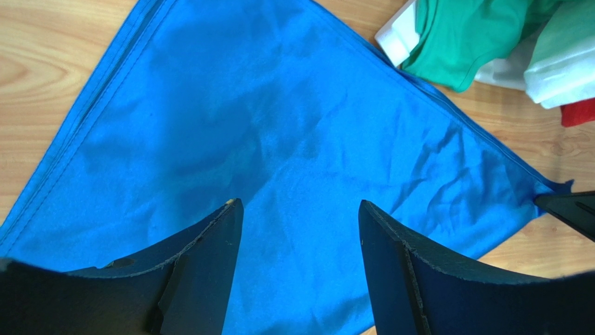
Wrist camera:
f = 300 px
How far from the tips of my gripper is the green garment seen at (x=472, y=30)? approx 26 cm
